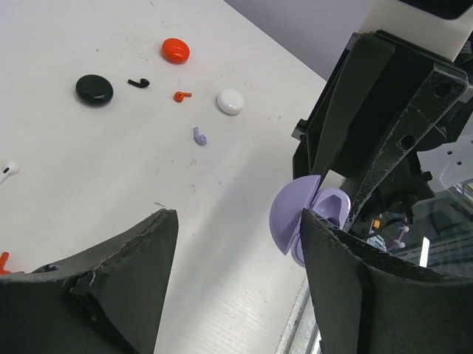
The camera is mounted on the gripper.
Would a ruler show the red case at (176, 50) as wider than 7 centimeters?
Nope.
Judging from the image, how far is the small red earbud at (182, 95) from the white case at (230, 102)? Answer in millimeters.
82 millimeters.
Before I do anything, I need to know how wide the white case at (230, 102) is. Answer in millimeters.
50 millimeters.
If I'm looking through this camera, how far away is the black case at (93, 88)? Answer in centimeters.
40.7 centimeters.
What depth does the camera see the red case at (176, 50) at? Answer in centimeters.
50.0 centimeters.
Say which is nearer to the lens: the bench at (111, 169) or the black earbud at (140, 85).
The bench.
